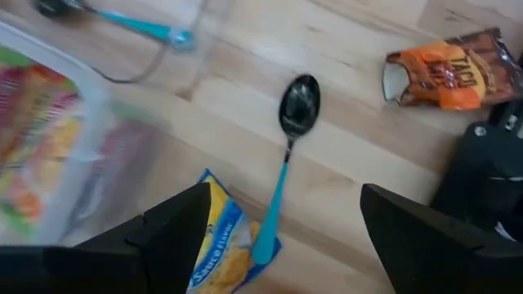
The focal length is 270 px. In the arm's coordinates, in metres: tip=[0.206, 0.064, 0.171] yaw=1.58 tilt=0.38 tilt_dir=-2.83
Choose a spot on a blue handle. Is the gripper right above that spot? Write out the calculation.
Blue handle: at (264, 245)
Spot straight below the gripper: (291, 165)
Gap right in the picture ≈ -0.029 m
Gap up in the picture ≈ -0.087 m
Picture right, in the arm's axes = (cos(yaw), sin(yaw)) = (cos(1.58), sin(1.58)) = (-0.009, 1.000)
Picture up, in the arm's axes = (-sin(yaw), cos(yaw)) = (-1.000, -0.009)
Move = gap right * picture right + gap up * picture up = -0.029 * (-0.009, 1.000) + (-0.087) * (-1.000, -0.009) = (0.087, -0.028) m
Target = tip + move = (0.206, 0.064) + (0.087, -0.028) = (0.293, 0.036) m
Length of the move = sqrt(0.087^2 + (-0.028)^2) = 0.091 m
Lined up (within 0.02 m)? 0.091 >= 0.02, so no
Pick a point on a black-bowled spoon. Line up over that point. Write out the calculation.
Black-bowled spoon: at (300, 100)
Spot straight below the gripper: (291, 165)
Gap right in the picture ≈ 0.008 m
Gap up in the picture ≈ 0.066 m
Picture right, in the arm's axes = (cos(yaw), sin(yaw)) = (cos(1.58), sin(1.58)) = (-0.009, 1.000)
Picture up, in the arm's axes = (-sin(yaw), cos(yaw)) = (-1.000, -0.009)
Move = gap right * picture right + gap up * picture up = 0.008 * (-0.009, 1.000) + 0.066 * (-1.000, -0.009) = (-0.066, 0.007) m
Target = tip + move = (0.206, 0.064) + (-0.066, 0.007) = (0.140, 0.071) m
Length of the move = sqrt((-0.066)^2 + 0.007^2) = 0.066 m
Lined up before moving (within 0.02 m)? 0.066 >= 0.02, so no
